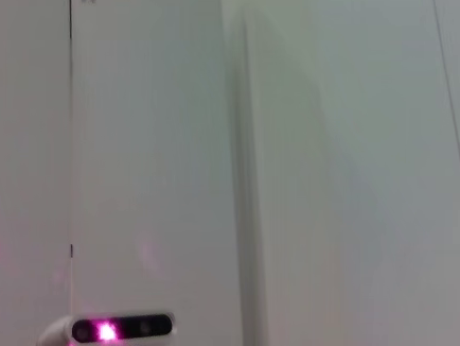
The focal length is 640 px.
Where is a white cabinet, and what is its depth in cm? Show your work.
Pixel: (141, 155)
Edge pixels: (76, 173), (231, 167)
Apparent size = √((231 − 76)² + (173 − 167)²) = 155 px
True size ≈ 32.9 cm
Distance from the camera = focal length × true size / apparent size = 640 × 32.9 / 155 = 135.8 cm
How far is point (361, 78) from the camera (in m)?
1.016
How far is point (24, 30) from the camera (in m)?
1.438
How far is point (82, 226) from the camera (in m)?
1.352
